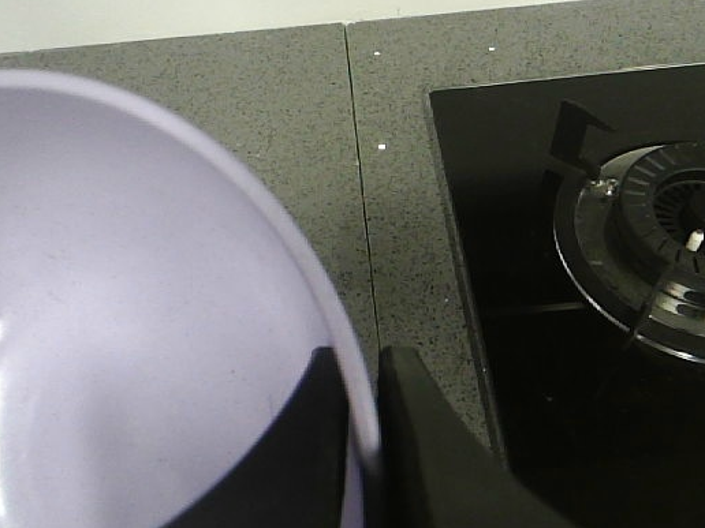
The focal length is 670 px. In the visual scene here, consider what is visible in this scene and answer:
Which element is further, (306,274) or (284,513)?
(306,274)

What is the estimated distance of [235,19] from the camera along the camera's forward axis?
0.597 metres

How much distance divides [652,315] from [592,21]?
0.304 m

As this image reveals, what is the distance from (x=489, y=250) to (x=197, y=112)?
26.4cm

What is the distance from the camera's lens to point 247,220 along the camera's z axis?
14.4 cm

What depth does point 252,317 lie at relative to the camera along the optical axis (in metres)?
0.154

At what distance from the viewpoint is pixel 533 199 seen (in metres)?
0.459

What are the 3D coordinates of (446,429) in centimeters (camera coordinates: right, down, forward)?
(1.2, 2.2, 8.9)

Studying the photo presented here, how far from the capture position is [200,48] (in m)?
0.589

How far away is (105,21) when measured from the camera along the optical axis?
58.8 centimetres

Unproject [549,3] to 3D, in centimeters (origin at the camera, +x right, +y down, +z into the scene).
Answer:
(17.8, -23.5, 59.6)

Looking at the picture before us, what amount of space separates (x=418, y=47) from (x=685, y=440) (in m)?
0.369

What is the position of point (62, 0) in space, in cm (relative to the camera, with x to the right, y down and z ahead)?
(-24.4, -22.3, 56.9)

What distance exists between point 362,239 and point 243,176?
13.20 inches

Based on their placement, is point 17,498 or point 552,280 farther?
point 552,280

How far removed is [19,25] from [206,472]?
1.838 ft

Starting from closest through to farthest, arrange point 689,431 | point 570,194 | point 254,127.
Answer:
point 689,431 < point 570,194 < point 254,127

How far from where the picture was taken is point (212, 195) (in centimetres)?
14.9

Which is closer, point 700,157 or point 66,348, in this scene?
point 66,348

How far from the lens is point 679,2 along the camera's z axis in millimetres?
582

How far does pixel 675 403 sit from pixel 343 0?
0.423 m

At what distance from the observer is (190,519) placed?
0.070 meters

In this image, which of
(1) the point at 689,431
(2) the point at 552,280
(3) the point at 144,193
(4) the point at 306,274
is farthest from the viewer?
(2) the point at 552,280
